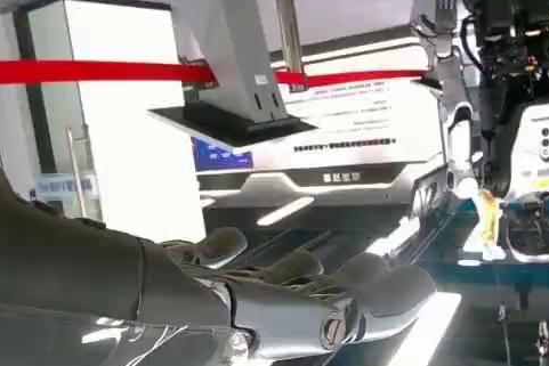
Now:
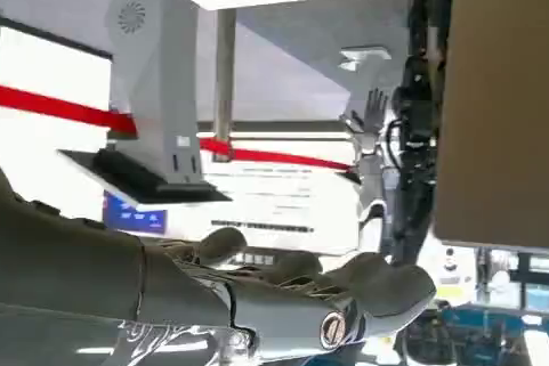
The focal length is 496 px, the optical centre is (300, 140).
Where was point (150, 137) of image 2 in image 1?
[228, 81]
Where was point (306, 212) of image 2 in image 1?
[387, 124]
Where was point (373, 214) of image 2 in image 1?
[460, 118]
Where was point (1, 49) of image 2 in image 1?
[70, 22]
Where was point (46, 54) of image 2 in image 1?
[111, 17]
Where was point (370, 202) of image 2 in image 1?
[454, 106]
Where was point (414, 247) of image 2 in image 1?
[507, 145]
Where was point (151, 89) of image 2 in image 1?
[220, 34]
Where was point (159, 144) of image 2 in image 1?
[239, 86]
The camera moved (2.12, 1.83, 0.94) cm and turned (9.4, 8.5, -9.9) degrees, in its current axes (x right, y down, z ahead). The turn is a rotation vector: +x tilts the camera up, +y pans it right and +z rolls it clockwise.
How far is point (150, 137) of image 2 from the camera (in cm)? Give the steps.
Same point in image 1: (228, 81)
Lens distortion: small
Without the rotation = (228, 81) rotated by (-9.4, -8.5, 9.9) degrees = (156, 144)
Shift in y = 144 − 137 = 7 px, too small to triangulate
Estimated depth ≈ 138.3 cm
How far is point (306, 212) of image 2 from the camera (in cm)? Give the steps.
Same point in image 1: (387, 124)
Lens distortion: small
Without the rotation = (387, 124) rotated by (-9.4, -8.5, 9.9) degrees = (308, 214)
Shift in x = 308 − 306 = 2 px, too small to triangulate
Estimated depth ≈ 800.8 cm
